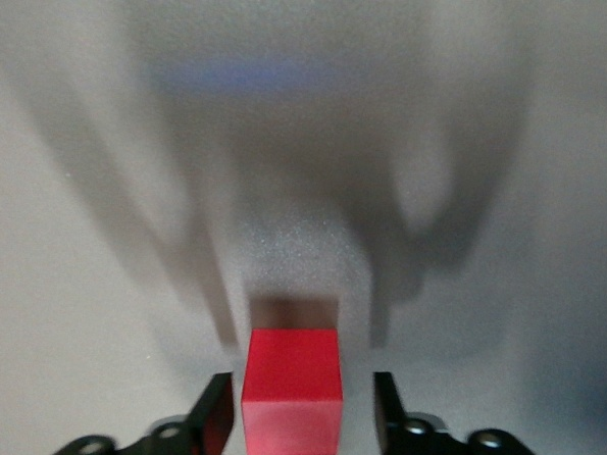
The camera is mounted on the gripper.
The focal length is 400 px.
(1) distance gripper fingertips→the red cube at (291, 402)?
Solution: 0.033 metres
